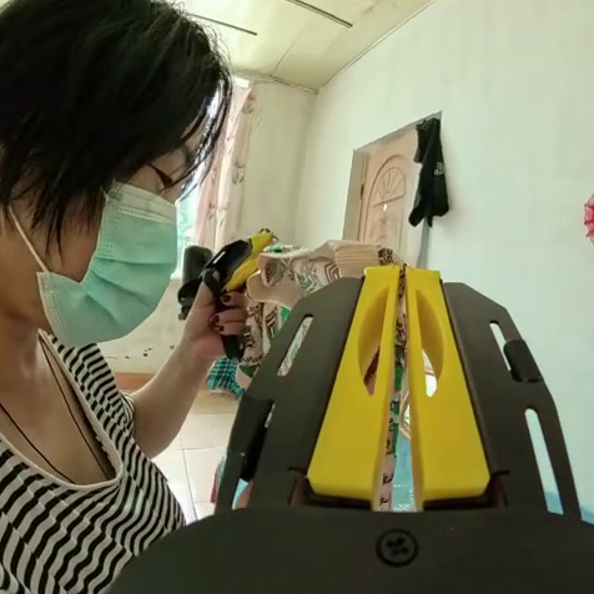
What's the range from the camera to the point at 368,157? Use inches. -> Depth: 105.0 in.
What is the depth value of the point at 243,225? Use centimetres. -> Looks like 374.3 cm.
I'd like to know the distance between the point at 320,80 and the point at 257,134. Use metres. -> ~0.886 m
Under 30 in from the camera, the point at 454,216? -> No
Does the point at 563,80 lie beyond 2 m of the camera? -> No
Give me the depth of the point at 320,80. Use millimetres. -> 3371 mm.
